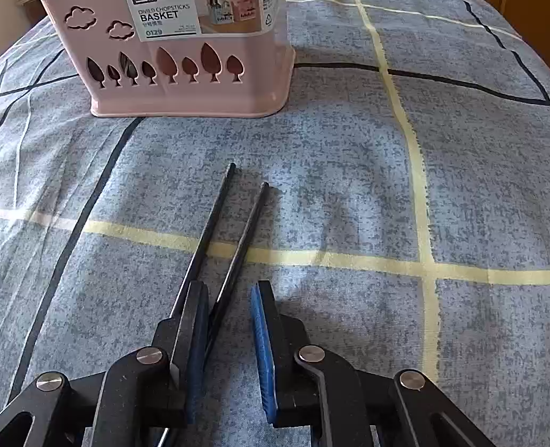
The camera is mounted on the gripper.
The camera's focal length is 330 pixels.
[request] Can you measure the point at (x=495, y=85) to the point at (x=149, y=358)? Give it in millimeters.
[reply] 289
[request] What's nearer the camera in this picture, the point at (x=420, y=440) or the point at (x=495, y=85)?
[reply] point at (x=420, y=440)
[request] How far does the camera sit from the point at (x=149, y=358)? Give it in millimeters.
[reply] 74
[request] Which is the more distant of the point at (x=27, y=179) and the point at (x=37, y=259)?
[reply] point at (x=27, y=179)
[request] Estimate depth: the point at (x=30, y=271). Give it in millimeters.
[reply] 135
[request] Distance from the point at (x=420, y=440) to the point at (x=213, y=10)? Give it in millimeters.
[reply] 183
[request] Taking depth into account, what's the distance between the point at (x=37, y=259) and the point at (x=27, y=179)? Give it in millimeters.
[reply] 71
